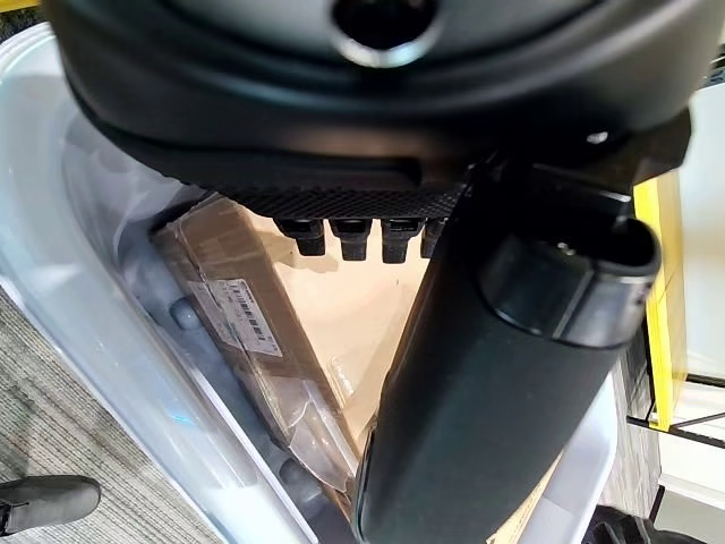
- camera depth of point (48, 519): 43.6 cm
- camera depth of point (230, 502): 15.5 cm
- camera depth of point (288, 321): 24.3 cm
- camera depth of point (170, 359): 14.2 cm
